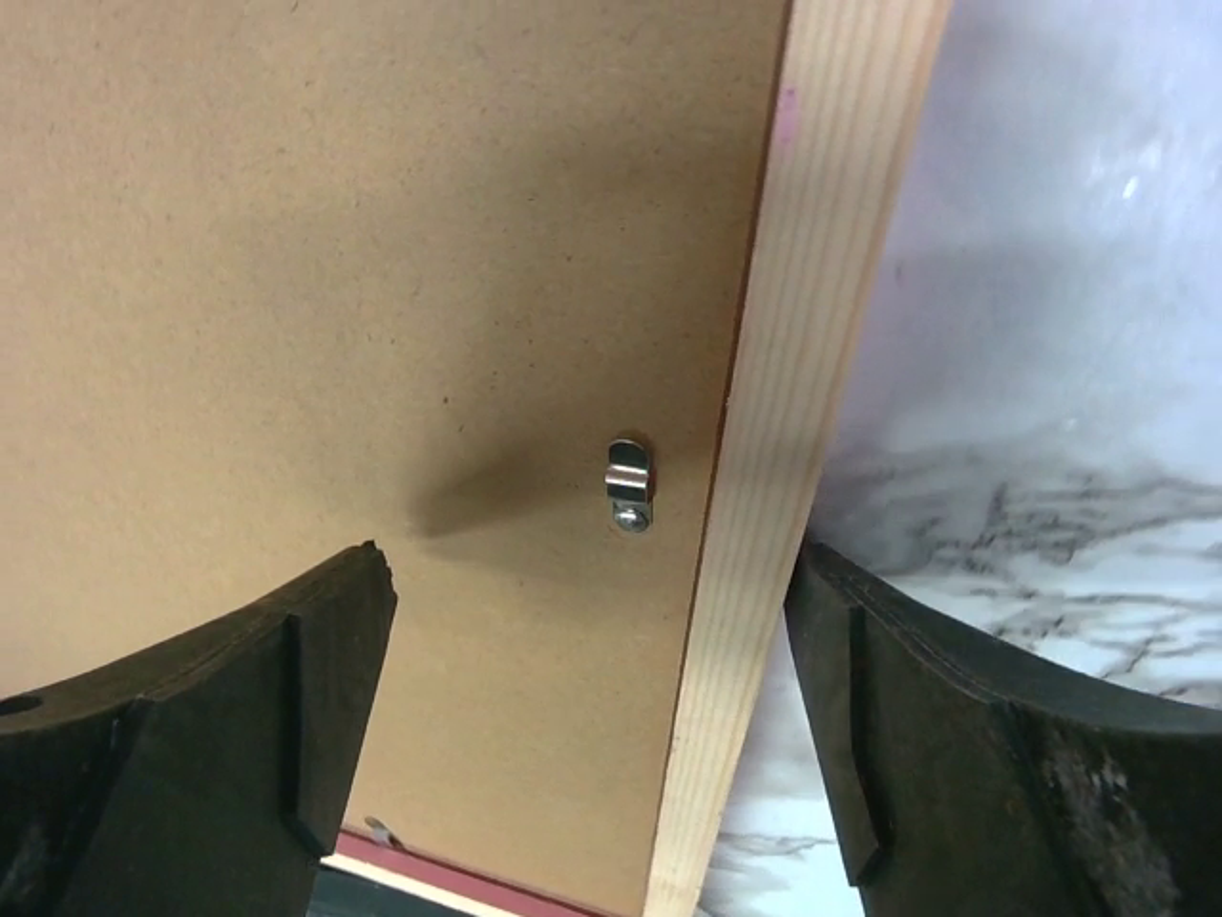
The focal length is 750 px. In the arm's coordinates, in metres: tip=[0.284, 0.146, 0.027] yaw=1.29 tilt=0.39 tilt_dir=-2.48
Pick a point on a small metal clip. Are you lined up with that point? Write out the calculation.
Small metal clip: at (631, 469)
Going straight down, the gripper lands at: (595, 541)
Error right in the picture: about 0.007 m
Error up in the picture: about 0.021 m
Picture right, in the arm's axes = (cos(yaw), sin(yaw)) = (cos(1.29), sin(1.29)) = (0.277, 0.961)
Picture up, in the arm's axes = (-sin(yaw), cos(yaw)) = (-0.961, 0.277)
Move = error right * picture right + error up * picture up = 0.007 * (0.277, 0.961) + 0.021 * (-0.961, 0.277) = (-0.018, 0.013) m
New position = tip + move = (0.284, 0.146) + (-0.018, 0.013) = (0.266, 0.159) m
Distance to move = sqrt((-0.018)^2 + 0.013^2) = 0.022 m
Lined up (within 0.02 m)? 0.022 >= 0.02, so no
